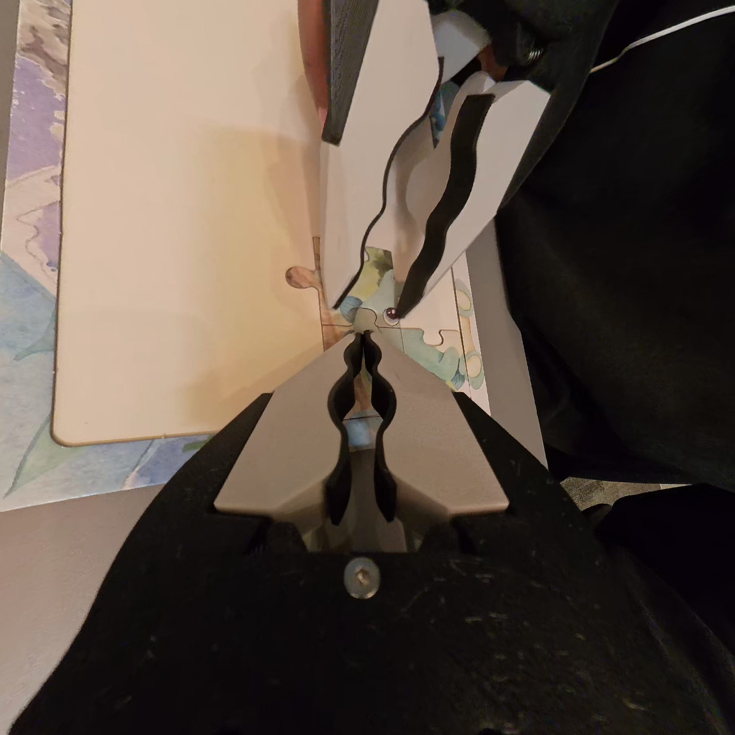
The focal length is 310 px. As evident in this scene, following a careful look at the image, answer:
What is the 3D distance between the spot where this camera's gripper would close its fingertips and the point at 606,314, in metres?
0.162

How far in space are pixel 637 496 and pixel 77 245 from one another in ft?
1.336

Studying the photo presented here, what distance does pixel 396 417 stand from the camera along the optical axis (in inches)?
3.46

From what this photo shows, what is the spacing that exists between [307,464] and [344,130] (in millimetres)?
101

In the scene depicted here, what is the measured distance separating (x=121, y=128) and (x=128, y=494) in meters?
0.136

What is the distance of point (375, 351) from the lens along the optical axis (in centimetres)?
12.1

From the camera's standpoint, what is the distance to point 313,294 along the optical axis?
0.149 metres

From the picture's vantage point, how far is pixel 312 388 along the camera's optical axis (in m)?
0.099

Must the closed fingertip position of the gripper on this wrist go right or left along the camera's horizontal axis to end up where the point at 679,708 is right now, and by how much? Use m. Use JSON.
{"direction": "right", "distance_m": 0.041}

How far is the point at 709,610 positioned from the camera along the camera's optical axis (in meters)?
0.182

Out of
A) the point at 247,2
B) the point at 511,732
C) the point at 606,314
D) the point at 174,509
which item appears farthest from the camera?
the point at 606,314

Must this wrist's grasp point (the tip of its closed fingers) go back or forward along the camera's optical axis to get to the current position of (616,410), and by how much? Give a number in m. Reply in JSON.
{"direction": "forward", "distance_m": 0.048}

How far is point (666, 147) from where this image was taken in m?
0.182

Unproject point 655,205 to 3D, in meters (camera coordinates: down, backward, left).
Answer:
(-0.099, -0.189, -0.176)

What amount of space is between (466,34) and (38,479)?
0.202 m

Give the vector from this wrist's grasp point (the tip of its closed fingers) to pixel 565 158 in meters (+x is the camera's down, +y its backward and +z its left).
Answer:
(-0.131, -0.063, -0.138)

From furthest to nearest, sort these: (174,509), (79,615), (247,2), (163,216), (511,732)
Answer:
(247,2)
(163,216)
(79,615)
(174,509)
(511,732)

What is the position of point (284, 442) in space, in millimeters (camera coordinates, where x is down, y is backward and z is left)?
(19, -79, 21)

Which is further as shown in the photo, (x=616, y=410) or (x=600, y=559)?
(x=616, y=410)

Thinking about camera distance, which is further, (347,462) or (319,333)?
(319,333)

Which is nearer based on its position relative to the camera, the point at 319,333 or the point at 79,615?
the point at 79,615

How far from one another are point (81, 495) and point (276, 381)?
0.070 metres

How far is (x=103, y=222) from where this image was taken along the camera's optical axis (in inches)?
4.35

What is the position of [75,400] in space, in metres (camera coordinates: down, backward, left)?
(0.011, -0.099, 0.093)

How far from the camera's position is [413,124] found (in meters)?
0.104

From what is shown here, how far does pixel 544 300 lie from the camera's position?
217 mm

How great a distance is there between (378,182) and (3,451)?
0.469 ft
